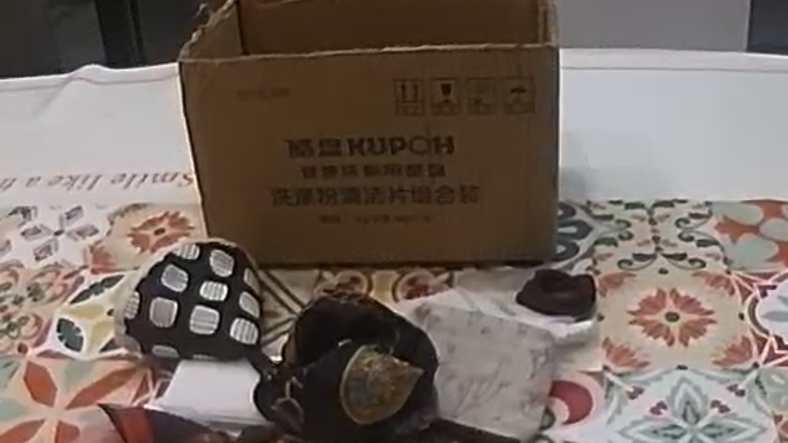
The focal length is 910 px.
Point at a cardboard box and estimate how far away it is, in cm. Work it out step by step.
Position in the image: (357, 121)
Edge pixels: (188, 126), (558, 122)
Size in the image = √((558 − 188)² + (126 − 122)²) = 370 px
True size ≈ 22.9 cm
Distance from the camera = focal length × true size ÷ size in the image = 910 × 22.9 ÷ 370 = 56.3 cm
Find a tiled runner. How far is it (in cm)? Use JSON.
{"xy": [774, 348], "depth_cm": 52.6}
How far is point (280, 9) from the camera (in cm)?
64.1
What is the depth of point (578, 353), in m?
0.527
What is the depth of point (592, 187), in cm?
68.5
